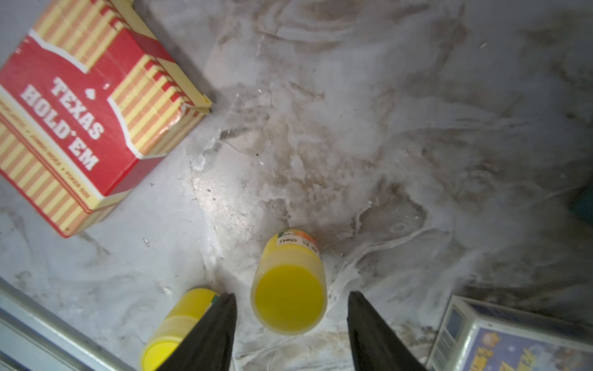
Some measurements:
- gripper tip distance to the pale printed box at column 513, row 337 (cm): 11
